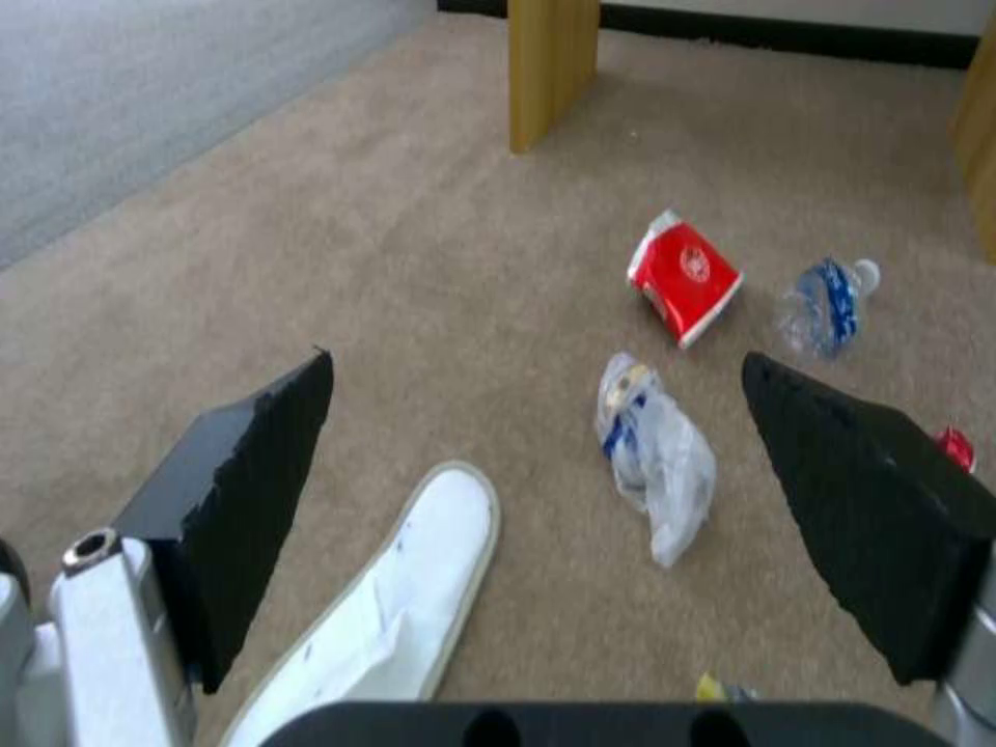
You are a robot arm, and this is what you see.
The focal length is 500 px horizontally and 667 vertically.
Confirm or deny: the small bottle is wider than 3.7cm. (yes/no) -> Yes.
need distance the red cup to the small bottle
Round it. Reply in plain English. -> Roughly 14cm in a straight line.
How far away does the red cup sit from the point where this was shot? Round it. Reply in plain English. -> Maybe 55cm.
